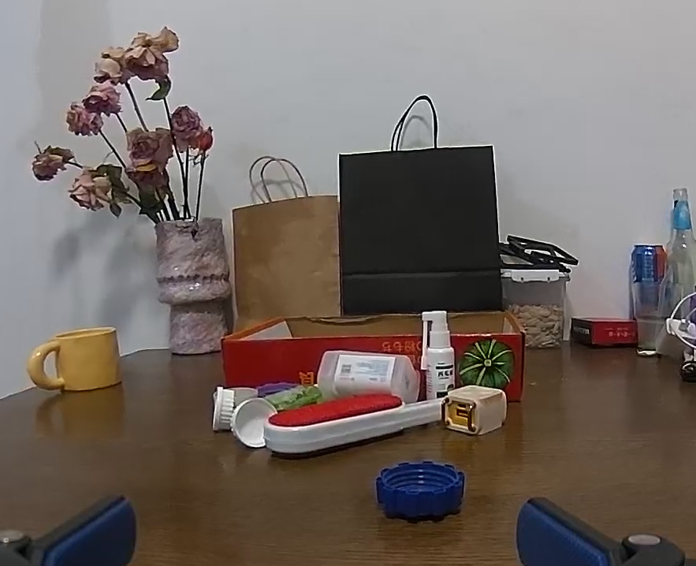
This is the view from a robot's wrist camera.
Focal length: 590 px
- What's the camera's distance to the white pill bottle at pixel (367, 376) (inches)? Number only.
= 20.9
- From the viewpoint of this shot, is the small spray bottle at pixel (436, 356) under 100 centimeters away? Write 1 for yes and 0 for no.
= 1
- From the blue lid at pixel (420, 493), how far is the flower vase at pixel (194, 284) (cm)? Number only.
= 74.9
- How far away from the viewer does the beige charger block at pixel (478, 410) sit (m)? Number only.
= 0.477
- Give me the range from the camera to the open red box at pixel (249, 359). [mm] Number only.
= 623
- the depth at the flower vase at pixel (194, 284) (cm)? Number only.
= 99.2
